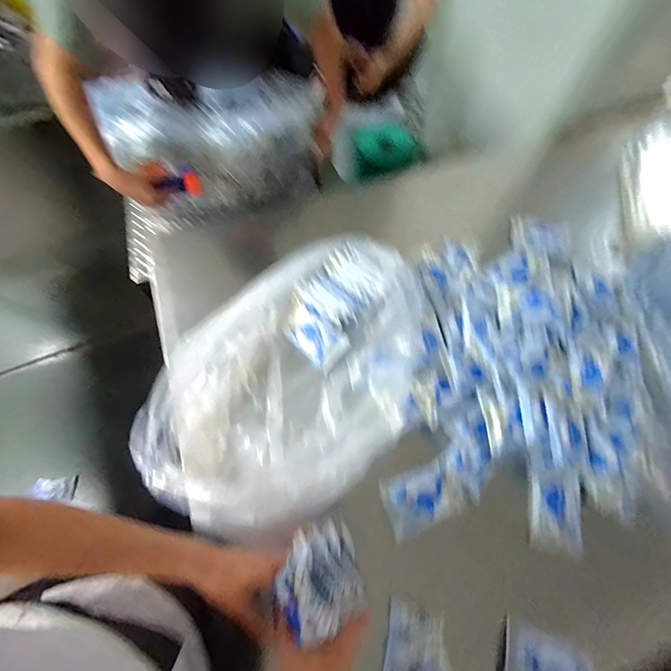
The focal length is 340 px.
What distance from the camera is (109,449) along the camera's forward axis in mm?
1609

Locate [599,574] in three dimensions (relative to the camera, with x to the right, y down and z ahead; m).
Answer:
(0.560, 0.507, 0.720)

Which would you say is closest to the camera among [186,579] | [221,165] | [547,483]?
[186,579]

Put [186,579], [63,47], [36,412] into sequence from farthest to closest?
[36,412] > [63,47] > [186,579]

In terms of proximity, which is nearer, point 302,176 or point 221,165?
point 221,165

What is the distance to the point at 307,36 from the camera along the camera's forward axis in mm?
1010

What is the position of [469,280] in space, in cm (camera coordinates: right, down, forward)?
(31.4, -12.9, 79.4)

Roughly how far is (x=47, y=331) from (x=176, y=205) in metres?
0.96

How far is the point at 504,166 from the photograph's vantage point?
4.250 ft

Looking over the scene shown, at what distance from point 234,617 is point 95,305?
5.314 ft

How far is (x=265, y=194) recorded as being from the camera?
1.21m

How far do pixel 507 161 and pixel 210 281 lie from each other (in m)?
1.24

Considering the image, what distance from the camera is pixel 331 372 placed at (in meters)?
0.70

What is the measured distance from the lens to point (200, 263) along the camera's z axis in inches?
51.00

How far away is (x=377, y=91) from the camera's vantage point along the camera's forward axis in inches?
65.73

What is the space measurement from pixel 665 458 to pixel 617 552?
23.0 cm

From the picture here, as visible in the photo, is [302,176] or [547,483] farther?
[302,176]

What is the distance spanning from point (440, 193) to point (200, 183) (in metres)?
0.94

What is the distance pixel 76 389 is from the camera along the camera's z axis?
1.58m

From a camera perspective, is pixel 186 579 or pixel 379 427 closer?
pixel 186 579

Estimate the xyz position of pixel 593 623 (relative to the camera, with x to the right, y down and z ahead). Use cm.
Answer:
(51.4, 57.3, 67.6)

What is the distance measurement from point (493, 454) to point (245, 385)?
487 mm

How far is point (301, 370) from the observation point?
70.0 centimetres
